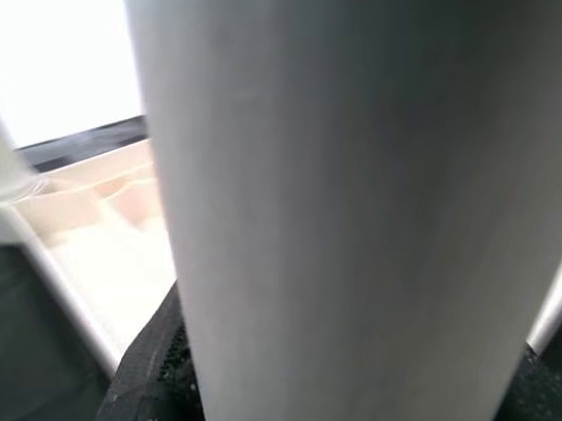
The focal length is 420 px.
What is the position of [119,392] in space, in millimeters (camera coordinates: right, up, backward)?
(-23, -26, -60)

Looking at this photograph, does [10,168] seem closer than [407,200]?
No

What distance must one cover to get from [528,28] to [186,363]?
5.9 centimetres

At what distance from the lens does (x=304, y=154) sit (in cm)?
4.2

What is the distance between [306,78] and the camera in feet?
0.13

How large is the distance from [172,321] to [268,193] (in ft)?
0.12

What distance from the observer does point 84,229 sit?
288mm

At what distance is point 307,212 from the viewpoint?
4.5cm

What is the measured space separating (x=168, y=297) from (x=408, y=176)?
0.170 feet

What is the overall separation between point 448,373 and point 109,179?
32.4 cm

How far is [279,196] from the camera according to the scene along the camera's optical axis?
0.04 metres

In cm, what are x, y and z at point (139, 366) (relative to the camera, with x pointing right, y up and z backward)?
(-2.1, -2.4, -6.2)

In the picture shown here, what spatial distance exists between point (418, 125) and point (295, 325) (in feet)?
0.09

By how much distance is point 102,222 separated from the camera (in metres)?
0.29

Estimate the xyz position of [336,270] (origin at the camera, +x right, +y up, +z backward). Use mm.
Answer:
(6, -7, -47)

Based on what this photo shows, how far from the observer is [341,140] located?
0.04m

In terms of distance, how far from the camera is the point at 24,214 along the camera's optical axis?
0.29 m

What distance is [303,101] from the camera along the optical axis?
40mm

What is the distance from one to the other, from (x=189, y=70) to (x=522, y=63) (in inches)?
1.26

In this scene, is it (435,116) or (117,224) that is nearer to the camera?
(435,116)

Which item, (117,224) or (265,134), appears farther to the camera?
(117,224)
